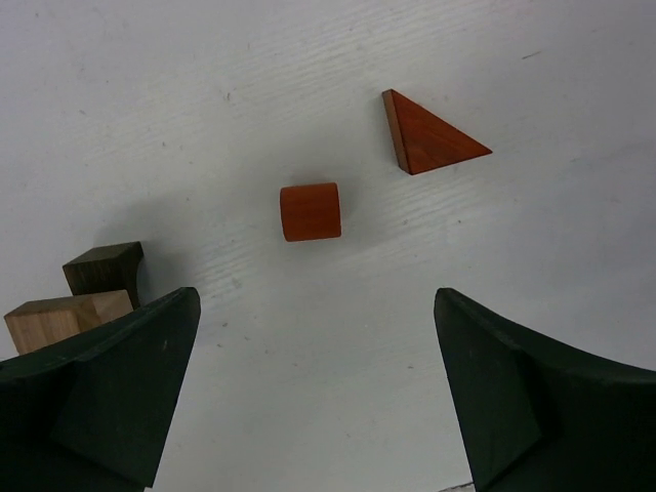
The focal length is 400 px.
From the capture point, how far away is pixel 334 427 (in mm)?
277

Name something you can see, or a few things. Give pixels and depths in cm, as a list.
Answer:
- table (309,62): 21.2 cm
- dark block (104,269): 20.6 cm
- red wedge (431,138): 19.1 cm
- red cube (310,212): 20.2 cm
- tan block (67,317): 16.7 cm

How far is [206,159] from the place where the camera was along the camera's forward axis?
22.0 centimetres

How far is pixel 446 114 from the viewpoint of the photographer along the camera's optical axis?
223 millimetres

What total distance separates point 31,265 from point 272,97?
174 mm

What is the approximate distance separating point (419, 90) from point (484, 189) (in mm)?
67

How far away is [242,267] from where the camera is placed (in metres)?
0.239

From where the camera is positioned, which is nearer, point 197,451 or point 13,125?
point 13,125

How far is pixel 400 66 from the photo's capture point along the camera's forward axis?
0.710 ft

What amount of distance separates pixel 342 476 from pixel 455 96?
10.57 inches

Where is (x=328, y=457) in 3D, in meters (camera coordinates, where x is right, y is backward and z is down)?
(-0.004, -0.285, 0.150)

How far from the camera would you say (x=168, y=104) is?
0.211 m

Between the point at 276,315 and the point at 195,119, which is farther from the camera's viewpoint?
the point at 276,315

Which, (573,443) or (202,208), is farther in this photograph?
(202,208)

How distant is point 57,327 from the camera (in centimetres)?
16.8

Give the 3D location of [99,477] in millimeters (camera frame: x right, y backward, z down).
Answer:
(-53, -90, 52)

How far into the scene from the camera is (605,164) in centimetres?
24.0

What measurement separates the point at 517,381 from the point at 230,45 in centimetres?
20.4
